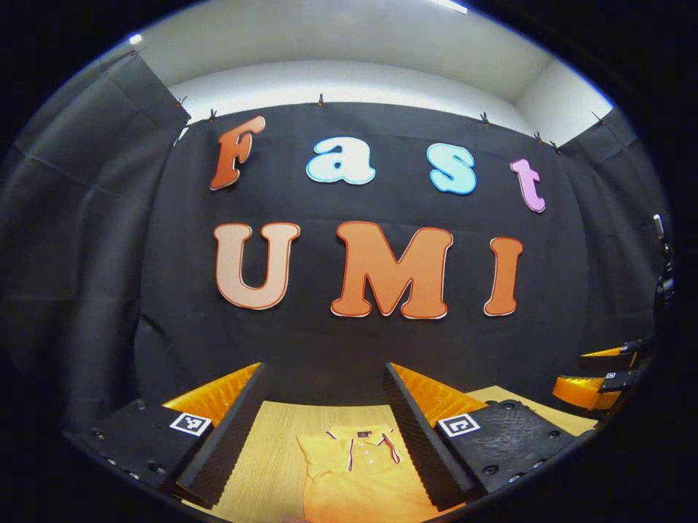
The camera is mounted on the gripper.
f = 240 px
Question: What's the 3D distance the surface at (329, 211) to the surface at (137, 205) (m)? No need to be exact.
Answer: 0.72

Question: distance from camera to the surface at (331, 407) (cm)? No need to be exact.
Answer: 66

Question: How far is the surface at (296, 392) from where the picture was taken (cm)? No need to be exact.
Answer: 66

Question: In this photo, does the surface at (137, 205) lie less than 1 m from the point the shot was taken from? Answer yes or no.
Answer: Yes.

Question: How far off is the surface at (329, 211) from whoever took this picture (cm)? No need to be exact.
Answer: 69

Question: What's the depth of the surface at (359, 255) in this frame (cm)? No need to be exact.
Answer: 66

